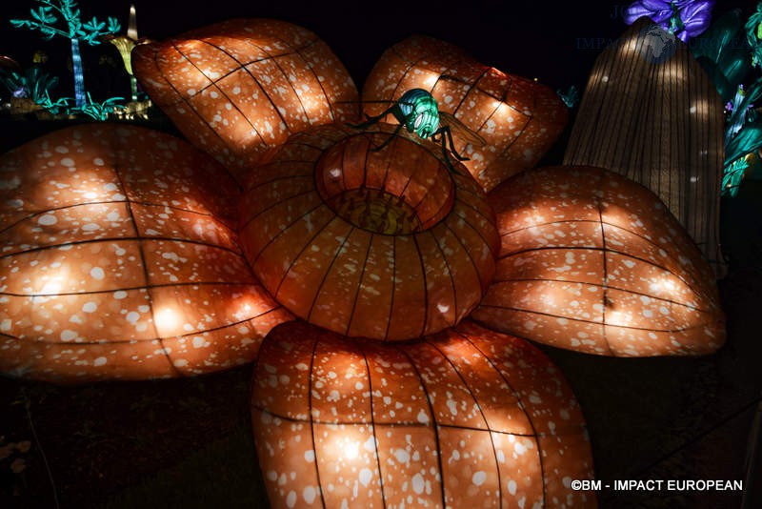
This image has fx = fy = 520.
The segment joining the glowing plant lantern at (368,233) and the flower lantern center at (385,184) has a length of 0.55 meters.
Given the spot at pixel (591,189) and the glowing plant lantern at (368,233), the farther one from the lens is the spot at pixel (591,189).
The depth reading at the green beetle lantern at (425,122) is 2.33 meters.
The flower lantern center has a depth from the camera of 2.32 meters.
